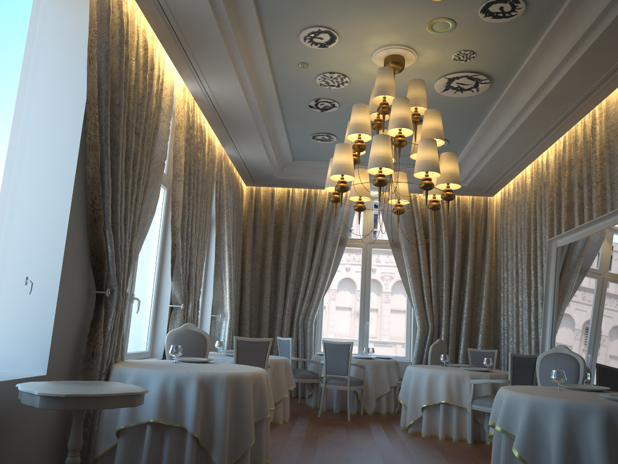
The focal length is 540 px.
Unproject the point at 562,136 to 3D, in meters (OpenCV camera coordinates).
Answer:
(3.49, -1.32, 7.38)

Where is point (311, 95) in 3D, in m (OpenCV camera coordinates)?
(0.04, -1.83, 7.16)

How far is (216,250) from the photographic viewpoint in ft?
30.1

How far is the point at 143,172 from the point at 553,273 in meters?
5.32

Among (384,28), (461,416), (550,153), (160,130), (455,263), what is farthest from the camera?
(455,263)

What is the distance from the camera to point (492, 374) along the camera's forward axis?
676 cm

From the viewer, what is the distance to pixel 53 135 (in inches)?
175

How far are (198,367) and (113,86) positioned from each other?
260 centimetres

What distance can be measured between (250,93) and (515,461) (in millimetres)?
4965

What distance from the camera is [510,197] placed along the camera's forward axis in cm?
989

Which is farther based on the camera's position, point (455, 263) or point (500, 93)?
point (455, 263)

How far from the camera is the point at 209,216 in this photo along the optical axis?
26.5 ft

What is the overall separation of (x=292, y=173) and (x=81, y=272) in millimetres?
5981

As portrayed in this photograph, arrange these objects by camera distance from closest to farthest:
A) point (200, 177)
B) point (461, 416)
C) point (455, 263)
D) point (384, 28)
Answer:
point (384, 28)
point (461, 416)
point (200, 177)
point (455, 263)

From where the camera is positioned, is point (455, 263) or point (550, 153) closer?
point (550, 153)

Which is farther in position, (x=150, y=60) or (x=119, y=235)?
(x=150, y=60)

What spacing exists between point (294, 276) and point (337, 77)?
4.79m

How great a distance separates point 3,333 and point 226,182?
17.4ft

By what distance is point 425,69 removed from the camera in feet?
20.7

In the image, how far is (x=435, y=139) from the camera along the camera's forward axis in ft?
17.2

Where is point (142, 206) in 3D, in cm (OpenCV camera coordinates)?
(-171, -26, 548)

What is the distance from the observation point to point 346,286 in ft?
56.7

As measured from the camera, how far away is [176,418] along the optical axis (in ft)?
13.9
